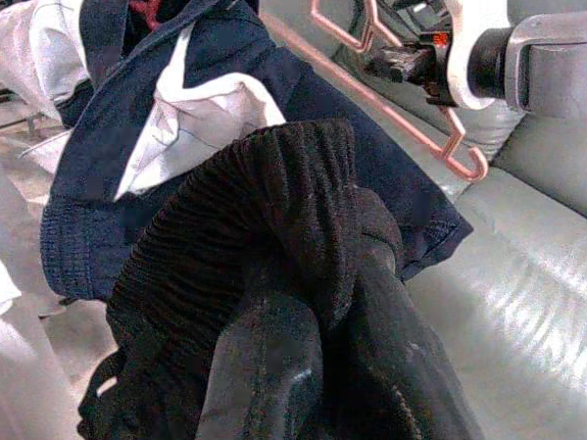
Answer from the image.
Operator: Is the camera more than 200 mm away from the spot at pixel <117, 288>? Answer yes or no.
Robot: no
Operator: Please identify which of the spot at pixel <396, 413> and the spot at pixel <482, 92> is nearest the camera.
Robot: the spot at pixel <396, 413>
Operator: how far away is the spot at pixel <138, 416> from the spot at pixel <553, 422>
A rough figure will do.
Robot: 696 mm
